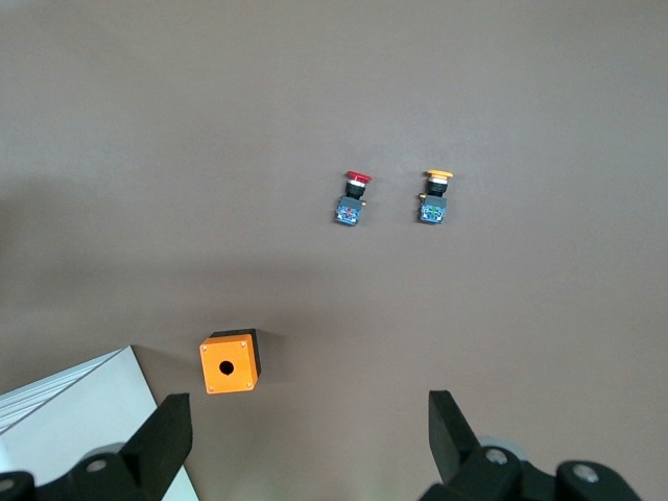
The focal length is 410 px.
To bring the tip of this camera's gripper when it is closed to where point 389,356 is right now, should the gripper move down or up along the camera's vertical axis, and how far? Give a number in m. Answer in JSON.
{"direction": "down", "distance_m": 0.111}

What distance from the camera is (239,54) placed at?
603 mm

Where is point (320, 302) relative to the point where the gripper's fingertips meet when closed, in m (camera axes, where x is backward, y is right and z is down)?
(-0.488, -0.014, 0.021)

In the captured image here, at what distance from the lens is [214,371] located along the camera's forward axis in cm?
60.4

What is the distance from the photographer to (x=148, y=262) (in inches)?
25.53

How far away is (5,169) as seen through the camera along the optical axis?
63.3cm

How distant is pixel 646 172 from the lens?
612mm

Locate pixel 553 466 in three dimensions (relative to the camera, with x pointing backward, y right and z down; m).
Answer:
(-0.681, 0.370, 0.364)

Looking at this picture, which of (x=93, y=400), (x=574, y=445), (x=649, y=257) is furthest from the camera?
(x=574, y=445)

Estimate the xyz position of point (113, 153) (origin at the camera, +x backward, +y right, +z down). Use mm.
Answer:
(-627, -349, -154)

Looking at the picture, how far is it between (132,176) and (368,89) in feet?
1.29

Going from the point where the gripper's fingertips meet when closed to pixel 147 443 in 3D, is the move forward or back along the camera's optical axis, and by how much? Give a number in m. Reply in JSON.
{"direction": "back", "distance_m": 0.048}

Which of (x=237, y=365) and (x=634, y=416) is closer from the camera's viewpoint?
(x=237, y=365)

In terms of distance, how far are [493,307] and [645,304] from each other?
0.24 meters

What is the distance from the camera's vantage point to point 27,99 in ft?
2.03

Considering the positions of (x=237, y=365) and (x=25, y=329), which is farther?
(x=25, y=329)

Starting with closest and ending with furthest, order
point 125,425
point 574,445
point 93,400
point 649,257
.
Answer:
1. point 93,400
2. point 125,425
3. point 649,257
4. point 574,445

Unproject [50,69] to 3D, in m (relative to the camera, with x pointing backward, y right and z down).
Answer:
(-0.612, -0.437, -0.279)

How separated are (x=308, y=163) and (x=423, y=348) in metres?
0.35

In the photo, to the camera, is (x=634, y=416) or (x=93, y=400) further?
(x=634, y=416)

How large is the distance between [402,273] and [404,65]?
31.6 cm

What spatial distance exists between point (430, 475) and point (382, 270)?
0.37 meters

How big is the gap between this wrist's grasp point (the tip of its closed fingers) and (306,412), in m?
0.56

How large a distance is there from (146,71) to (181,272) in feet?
1.03

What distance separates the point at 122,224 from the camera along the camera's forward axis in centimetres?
64.1

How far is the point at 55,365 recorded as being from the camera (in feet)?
2.21

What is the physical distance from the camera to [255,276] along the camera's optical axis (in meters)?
0.65
